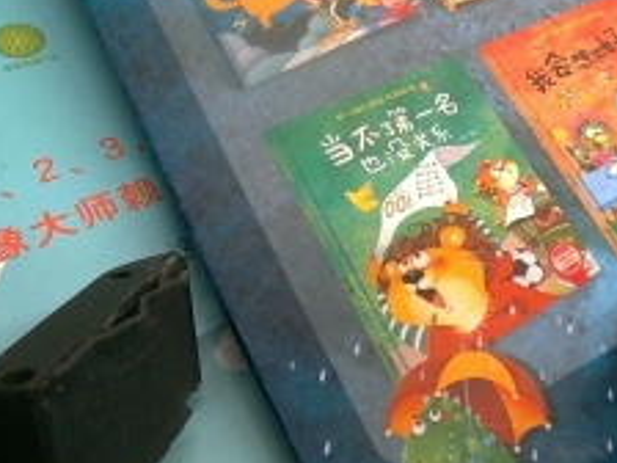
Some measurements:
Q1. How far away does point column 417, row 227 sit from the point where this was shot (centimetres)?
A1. 11.4 cm.

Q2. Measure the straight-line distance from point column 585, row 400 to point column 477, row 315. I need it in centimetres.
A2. 2.4 cm.

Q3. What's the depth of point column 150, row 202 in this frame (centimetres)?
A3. 13.3 cm.

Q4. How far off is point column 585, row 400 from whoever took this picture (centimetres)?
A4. 10.0 cm.

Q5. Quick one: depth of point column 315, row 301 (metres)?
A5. 0.112 m.

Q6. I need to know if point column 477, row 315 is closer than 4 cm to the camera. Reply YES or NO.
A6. NO.

